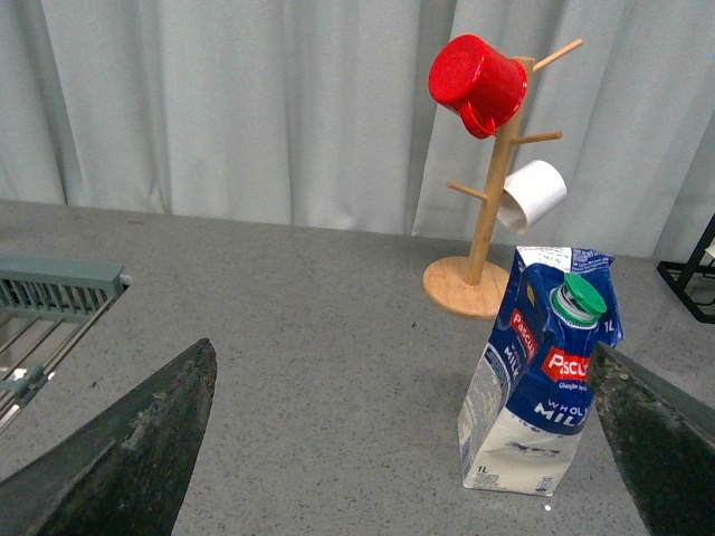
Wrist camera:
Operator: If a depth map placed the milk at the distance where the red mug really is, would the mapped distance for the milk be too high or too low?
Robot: too high
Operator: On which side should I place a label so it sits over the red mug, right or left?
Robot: right
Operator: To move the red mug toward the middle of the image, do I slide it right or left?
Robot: left
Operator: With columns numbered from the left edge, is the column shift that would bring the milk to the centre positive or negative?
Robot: negative
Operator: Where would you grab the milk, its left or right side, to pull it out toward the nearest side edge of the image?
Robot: right
